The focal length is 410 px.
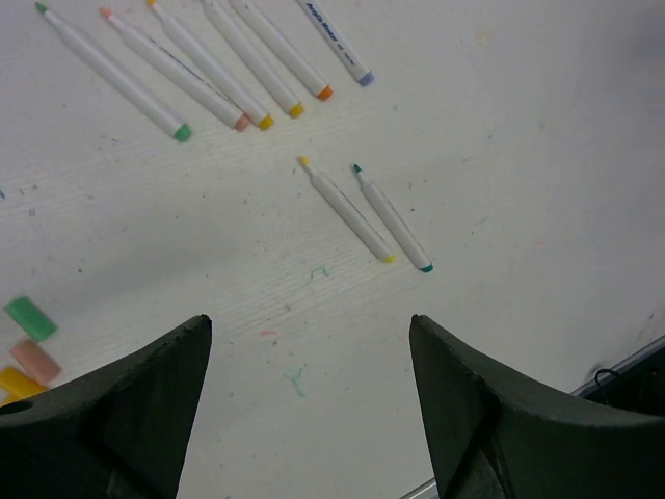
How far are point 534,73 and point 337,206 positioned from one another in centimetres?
23.6

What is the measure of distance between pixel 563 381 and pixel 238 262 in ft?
1.199

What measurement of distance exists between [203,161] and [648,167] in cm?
46.8

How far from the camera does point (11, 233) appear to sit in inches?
9.94

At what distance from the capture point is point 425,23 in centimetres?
33.6

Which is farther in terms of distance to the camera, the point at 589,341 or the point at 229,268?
the point at 589,341

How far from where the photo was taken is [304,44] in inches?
11.96

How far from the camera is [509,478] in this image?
70 millimetres

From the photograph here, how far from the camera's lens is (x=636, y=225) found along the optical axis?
0.446 m

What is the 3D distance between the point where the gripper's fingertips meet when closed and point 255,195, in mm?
176

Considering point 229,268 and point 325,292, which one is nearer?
point 229,268

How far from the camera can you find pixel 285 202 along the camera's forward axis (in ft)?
1.017

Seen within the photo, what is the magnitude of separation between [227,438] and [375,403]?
126mm

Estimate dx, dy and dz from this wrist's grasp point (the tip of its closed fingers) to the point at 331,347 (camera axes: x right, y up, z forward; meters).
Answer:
(0.002, -0.054, 0.187)

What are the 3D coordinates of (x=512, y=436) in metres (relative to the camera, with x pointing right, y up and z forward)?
(0.030, -0.031, 0.069)

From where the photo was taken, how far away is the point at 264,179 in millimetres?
303

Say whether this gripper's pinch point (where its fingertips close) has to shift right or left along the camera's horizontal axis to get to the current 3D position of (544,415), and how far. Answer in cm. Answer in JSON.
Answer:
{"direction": "right", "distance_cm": 4.1}

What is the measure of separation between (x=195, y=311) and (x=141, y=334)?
3.9 cm

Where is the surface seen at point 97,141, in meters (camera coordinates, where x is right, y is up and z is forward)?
(-0.159, 0.073, 0.264)

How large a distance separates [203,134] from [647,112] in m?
0.462

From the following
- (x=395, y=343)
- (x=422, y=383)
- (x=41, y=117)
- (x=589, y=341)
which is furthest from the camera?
(x=589, y=341)

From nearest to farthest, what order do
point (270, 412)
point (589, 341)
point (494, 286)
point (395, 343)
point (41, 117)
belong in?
point (41, 117) → point (270, 412) → point (395, 343) → point (494, 286) → point (589, 341)

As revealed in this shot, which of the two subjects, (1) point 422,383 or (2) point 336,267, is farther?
(2) point 336,267

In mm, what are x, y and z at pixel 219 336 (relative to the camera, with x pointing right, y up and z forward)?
(-89, -62, 303)

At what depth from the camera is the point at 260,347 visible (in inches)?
12.36

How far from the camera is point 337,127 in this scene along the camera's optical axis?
31.8 centimetres

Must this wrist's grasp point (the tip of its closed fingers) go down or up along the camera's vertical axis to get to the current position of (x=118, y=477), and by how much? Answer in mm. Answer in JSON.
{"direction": "down", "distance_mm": 21}
